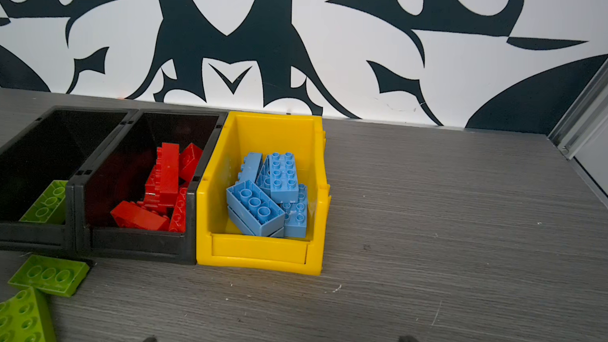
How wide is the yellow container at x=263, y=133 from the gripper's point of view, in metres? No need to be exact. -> ~0.12 metres.
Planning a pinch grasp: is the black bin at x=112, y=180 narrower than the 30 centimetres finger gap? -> Yes.
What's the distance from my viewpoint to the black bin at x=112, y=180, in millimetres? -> ~292 millimetres.
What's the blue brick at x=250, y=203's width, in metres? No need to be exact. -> ~0.04 metres.
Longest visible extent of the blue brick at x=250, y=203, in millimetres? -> ~68 millimetres.
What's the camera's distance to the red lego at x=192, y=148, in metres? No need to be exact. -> ~0.33 metres.
